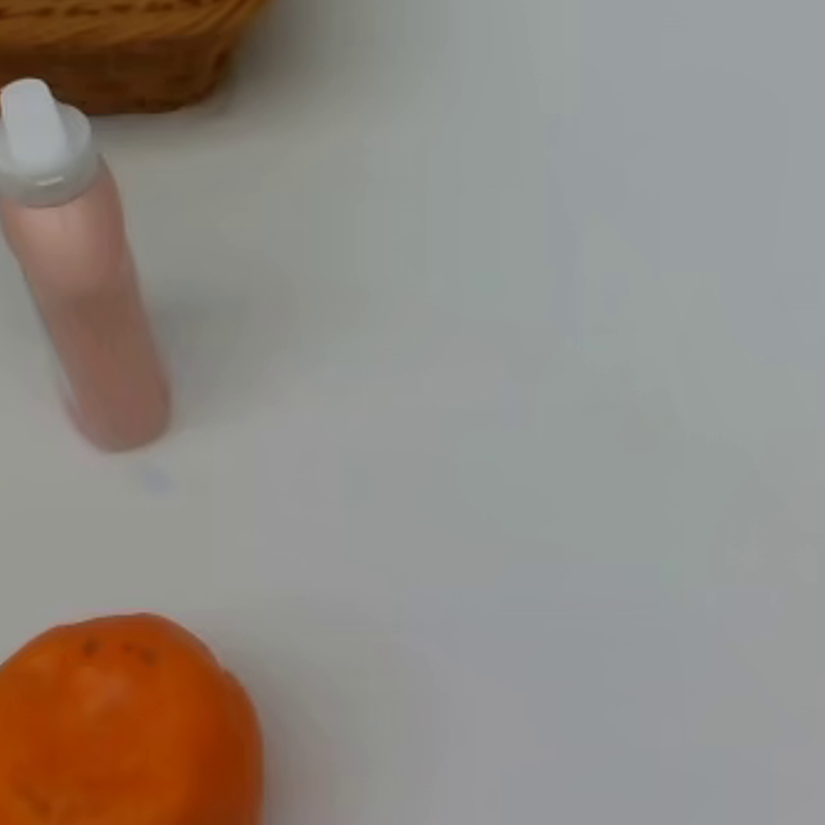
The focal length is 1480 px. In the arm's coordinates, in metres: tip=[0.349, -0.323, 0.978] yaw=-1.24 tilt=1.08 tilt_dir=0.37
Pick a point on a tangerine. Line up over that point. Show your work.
Tangerine: pixel (109, 727)
Spot straight below the gripper: below the image
Error right in the image ≈ -0.070 m
Error up in the image ≈ 0.078 m
Image right, in the arm's axes = (cos(yaw), sin(yaw)) = (cos(-1.24), sin(-1.24)) = (0.325, -0.946)
Image up, in the arm's axes = (-sin(yaw), cos(yaw)) = (0.946, 0.325)
Move = error right · image right + error up · image up = -0.070 · (0.325, -0.946) + 0.078 · (0.946, 0.325) = (0.051, 0.092) m
Goal = tip + move = (0.349, -0.323) + (0.051, 0.092) = (0.400, -0.231) m
Length of the move = √(0.051² + 0.092²) = 0.105 m
Already lined up (within 0.02 m)? 0.105 ≥ 0.02, so no
